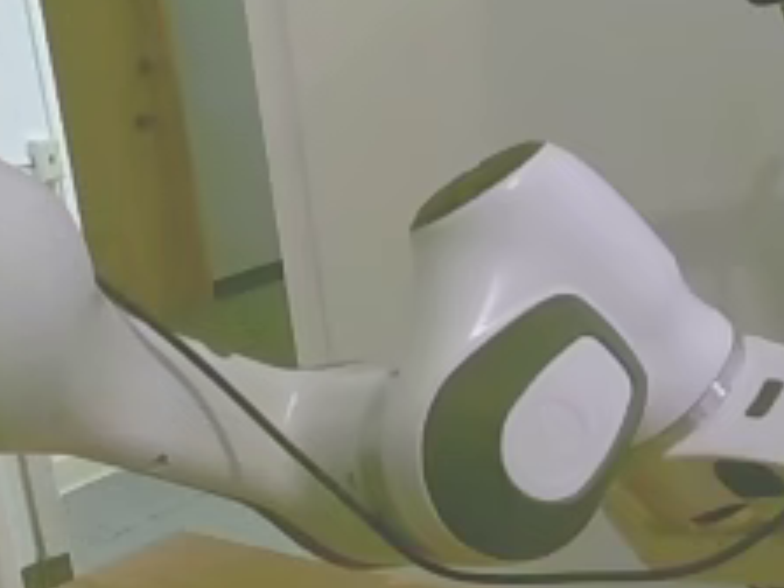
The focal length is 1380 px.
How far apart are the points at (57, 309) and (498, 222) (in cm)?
18.7
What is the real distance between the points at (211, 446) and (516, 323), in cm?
14.6
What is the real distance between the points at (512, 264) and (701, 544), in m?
0.206
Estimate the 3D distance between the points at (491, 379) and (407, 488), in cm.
5.4
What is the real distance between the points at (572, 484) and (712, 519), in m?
0.121
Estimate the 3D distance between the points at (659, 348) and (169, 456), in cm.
21.1
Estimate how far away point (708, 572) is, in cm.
69.6
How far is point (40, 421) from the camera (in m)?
0.480
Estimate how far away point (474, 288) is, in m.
0.551
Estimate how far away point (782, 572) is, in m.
0.648
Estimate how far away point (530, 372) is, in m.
0.524
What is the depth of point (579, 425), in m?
0.536
